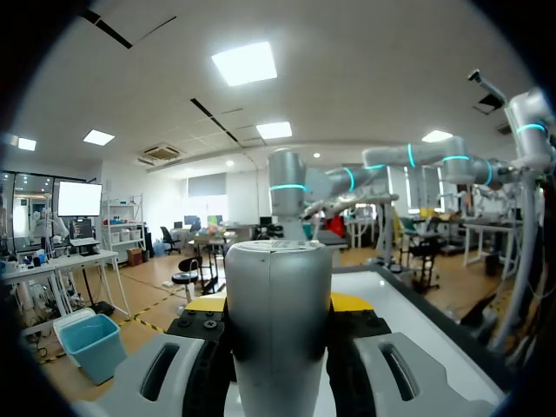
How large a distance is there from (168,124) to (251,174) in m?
2.845

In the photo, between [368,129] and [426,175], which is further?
[426,175]

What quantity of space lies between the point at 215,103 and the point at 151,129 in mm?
1306

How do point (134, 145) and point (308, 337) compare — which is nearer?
point (308, 337)

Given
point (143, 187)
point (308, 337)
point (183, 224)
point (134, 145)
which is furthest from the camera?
point (183, 224)

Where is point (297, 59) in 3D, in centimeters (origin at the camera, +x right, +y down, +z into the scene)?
(16.0, -164.8, 142.9)

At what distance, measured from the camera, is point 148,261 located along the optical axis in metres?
3.576

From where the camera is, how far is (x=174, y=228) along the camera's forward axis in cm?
497.6

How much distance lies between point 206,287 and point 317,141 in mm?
3582

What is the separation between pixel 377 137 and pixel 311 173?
3891mm

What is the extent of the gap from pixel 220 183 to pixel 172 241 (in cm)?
221.0

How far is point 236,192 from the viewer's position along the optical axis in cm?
501.1

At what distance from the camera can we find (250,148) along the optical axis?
4.063 meters

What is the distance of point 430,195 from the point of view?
11.877ft

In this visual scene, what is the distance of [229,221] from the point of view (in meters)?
5.008

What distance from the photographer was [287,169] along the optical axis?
1.594 ft

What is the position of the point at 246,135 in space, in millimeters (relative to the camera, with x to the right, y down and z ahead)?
(-724, -1604, 3405)

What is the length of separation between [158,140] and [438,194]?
6.677 meters

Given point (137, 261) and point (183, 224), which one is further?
point (183, 224)

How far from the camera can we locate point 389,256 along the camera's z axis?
2080 mm

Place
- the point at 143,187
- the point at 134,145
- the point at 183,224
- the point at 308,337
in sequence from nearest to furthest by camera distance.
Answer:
the point at 308,337
the point at 134,145
the point at 143,187
the point at 183,224

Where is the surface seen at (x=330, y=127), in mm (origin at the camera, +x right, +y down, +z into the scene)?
(928, -1692, 3184)

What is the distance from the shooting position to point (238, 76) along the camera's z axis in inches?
62.48
